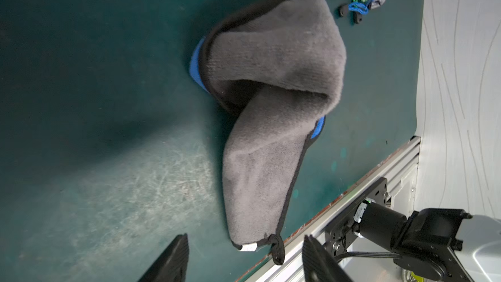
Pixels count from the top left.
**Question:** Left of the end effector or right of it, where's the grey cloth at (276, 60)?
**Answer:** right

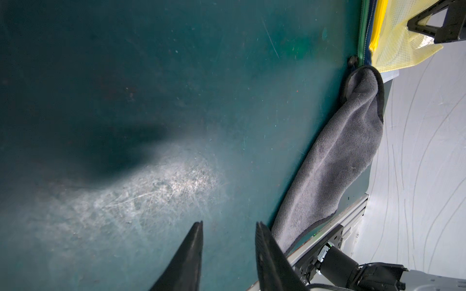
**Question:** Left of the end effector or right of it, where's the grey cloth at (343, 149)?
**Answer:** right

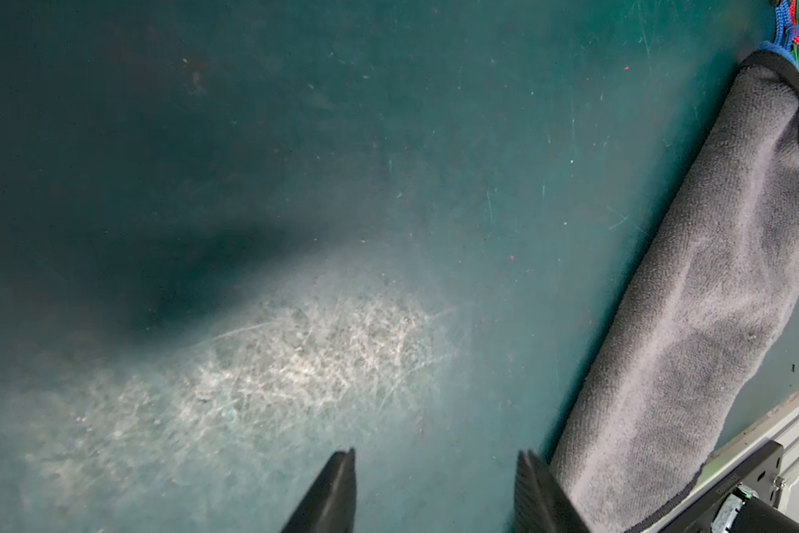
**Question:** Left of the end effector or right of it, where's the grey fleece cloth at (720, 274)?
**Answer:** right

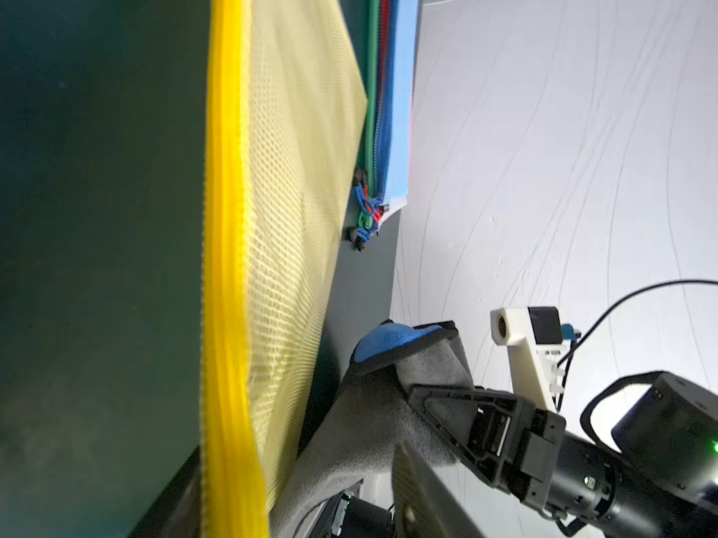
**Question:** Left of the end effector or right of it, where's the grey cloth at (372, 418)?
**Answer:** right

